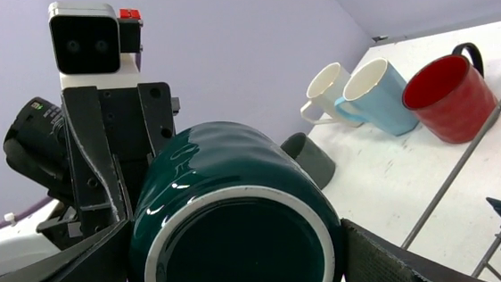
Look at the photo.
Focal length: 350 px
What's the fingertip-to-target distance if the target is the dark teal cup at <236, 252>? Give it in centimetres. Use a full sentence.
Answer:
The gap from the gripper tips to the dark teal cup at <236, 252> is around 3 centimetres.
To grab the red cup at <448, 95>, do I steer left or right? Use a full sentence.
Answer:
The red cup at <448, 95> lies to the gripper's right.
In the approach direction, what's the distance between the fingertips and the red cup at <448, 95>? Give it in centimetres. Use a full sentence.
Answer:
The axial distance from the jaws to the red cup at <448, 95> is 26 centimetres.
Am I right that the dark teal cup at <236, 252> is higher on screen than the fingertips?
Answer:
No.
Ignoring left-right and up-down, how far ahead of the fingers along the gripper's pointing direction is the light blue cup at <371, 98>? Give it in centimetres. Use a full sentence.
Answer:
Only counting the approach direction, the light blue cup at <371, 98> is forward of the fingertip plane by 34 centimetres.
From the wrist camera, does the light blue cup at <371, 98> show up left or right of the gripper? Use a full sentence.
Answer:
The light blue cup at <371, 98> lies to the gripper's right.
